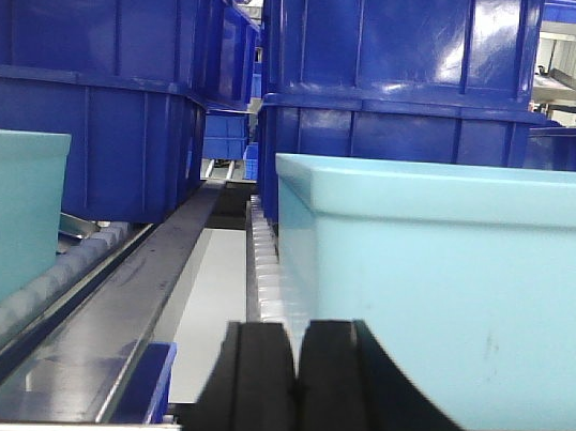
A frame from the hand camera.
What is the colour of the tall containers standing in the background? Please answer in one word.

Blue

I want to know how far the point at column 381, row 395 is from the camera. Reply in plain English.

It's 8.7 centimetres away.

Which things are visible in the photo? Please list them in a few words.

Pale bins, darker containers, metal rail, rollers, dark gripper

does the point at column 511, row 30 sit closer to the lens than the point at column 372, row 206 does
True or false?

False

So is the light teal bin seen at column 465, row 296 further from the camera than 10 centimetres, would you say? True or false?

True

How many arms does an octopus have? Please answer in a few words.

Eight arms

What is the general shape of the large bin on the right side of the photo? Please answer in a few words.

Rectangular box with rounded edges

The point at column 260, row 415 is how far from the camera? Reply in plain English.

It's 8.3 centimetres away.

